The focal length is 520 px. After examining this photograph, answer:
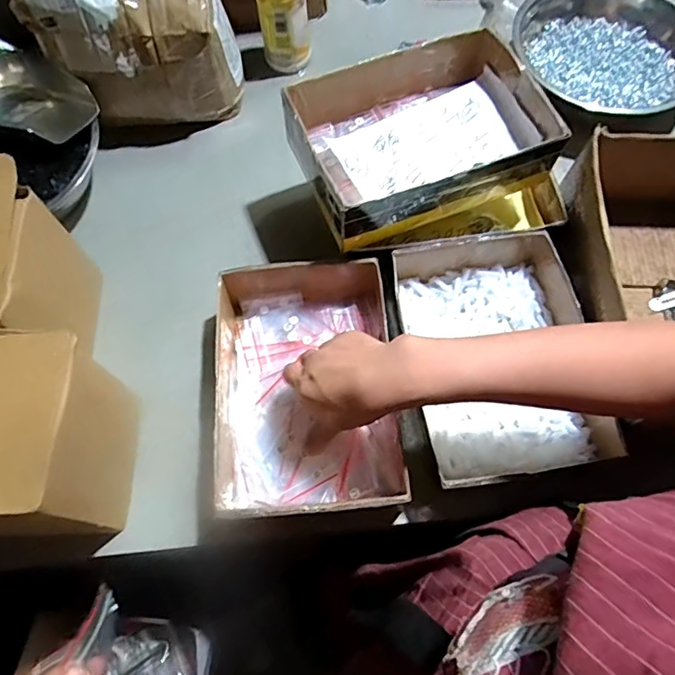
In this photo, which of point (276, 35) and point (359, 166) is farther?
point (276, 35)

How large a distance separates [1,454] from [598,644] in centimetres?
40.0

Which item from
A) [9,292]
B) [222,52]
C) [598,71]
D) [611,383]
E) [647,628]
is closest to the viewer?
[647,628]

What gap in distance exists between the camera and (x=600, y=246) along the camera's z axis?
1.620 feet

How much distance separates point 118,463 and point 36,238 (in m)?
0.225

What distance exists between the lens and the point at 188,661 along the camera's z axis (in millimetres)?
674

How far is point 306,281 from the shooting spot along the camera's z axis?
0.558 meters

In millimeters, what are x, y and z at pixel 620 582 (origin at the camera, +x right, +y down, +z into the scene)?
(128, 111, 234)

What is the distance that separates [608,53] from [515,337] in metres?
0.578

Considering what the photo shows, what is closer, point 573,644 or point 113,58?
point 573,644

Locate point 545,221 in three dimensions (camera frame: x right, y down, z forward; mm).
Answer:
(244, -136, 607)

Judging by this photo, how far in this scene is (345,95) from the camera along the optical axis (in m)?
0.571

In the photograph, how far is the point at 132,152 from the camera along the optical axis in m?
0.701

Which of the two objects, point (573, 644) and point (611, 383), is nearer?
point (573, 644)

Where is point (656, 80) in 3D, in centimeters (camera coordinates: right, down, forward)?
(42.4, -34.2, 68.6)

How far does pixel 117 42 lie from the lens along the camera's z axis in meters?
0.583

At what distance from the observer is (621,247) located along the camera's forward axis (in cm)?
61.1

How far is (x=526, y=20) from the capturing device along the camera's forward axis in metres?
0.677

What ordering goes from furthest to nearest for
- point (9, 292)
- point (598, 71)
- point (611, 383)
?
point (598, 71), point (9, 292), point (611, 383)

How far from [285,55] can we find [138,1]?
0.675 ft

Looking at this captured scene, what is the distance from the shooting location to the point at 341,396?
1.385ft

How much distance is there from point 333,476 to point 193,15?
521 millimetres

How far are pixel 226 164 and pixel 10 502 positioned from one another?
48.1cm
